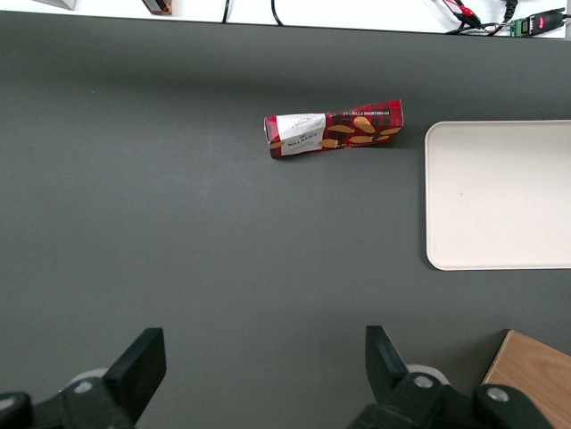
| the red cookie box located at [334, 130] distance from lens | 55 cm |
| the cream tray located at [500, 192] camera range | 62 cm |
| depth to pixel [484, 237] | 62 cm |
| pixel [518, 131] depth estimate | 62 cm |
